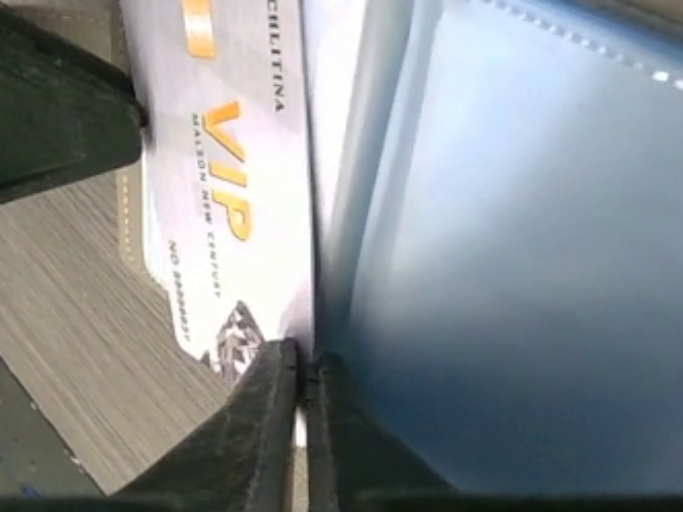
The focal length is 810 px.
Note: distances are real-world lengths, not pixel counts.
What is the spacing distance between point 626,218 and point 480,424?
0.134 feet

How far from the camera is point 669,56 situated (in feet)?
0.278

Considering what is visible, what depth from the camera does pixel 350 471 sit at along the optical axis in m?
0.086

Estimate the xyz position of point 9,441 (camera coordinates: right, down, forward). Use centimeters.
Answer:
(-13.9, 7.7, 33.0)

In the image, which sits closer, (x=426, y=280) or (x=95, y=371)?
(x=426, y=280)

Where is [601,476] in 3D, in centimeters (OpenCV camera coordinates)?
(3.3, 2.8, 10.4)

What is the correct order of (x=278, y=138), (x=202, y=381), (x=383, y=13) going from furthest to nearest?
(x=202, y=381), (x=278, y=138), (x=383, y=13)

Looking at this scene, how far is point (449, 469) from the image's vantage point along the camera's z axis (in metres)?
0.125

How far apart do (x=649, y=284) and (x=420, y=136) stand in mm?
37

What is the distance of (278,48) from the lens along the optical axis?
12.6 cm

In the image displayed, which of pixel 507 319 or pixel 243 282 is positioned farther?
pixel 243 282

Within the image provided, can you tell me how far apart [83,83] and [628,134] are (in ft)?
0.333

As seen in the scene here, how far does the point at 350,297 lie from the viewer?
0.134 m

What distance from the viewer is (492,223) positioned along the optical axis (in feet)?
0.348

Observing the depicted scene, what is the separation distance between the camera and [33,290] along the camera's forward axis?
0.259 metres

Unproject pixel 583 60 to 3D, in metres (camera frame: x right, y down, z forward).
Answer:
(0.027, -0.022, 0.091)

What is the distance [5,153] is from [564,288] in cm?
10.6

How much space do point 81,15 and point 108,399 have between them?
0.397ft

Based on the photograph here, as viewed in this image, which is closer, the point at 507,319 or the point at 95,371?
the point at 507,319

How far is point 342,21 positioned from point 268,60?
0.017 metres

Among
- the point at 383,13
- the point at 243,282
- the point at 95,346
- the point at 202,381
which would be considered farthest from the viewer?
the point at 95,346

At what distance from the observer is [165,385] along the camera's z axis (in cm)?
21.6

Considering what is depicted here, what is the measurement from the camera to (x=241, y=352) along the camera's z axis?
0.161 meters
